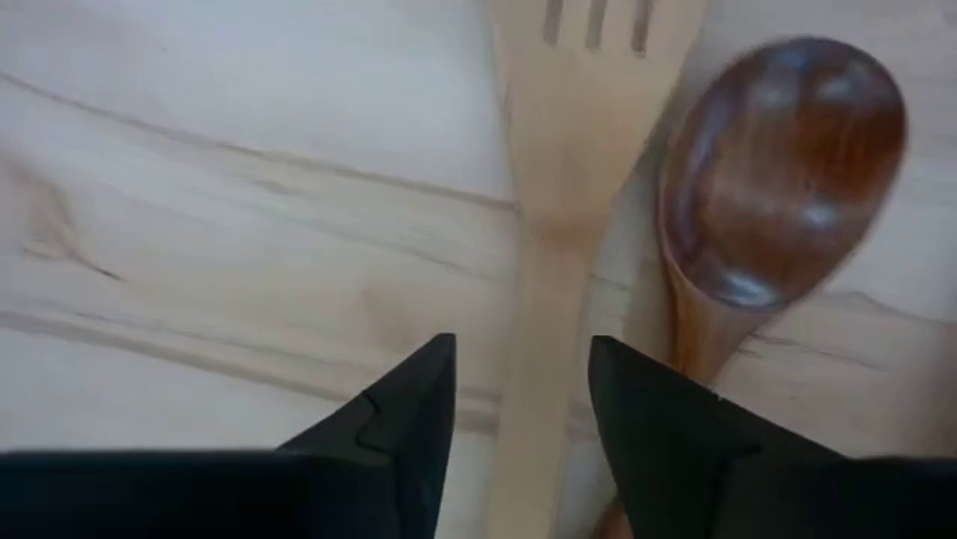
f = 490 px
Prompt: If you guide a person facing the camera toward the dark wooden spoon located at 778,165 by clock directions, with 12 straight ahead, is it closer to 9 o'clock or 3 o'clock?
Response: 9 o'clock.

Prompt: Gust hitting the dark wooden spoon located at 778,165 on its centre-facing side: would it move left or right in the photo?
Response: Right.

